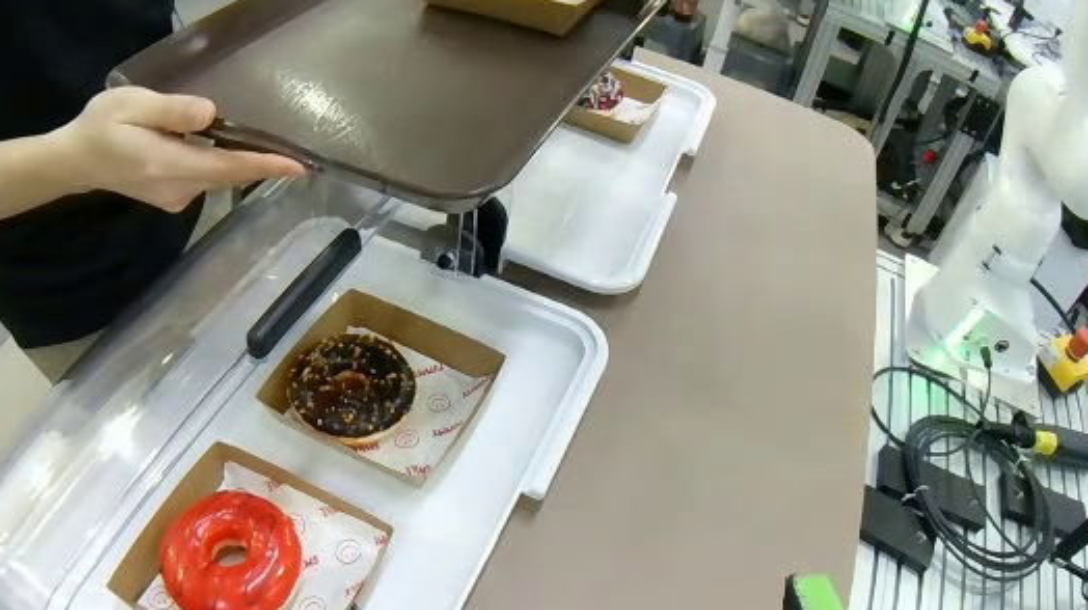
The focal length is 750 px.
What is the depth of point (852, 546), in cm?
54.5
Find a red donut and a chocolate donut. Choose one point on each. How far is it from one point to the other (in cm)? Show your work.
Red donut: pixel (231, 555), depth ≈ 44.7 cm
Chocolate donut: pixel (347, 386), depth ≈ 53.3 cm
Offset across the image ≈ 12.2 cm
Depth offset = 53.3 - 44.7 = 8.6 cm
Total distance = √(offset across the image² + depth offset²) = √(12.2² + 8.6²) = 14.9 cm
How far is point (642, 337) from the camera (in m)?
0.652
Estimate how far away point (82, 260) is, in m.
0.624
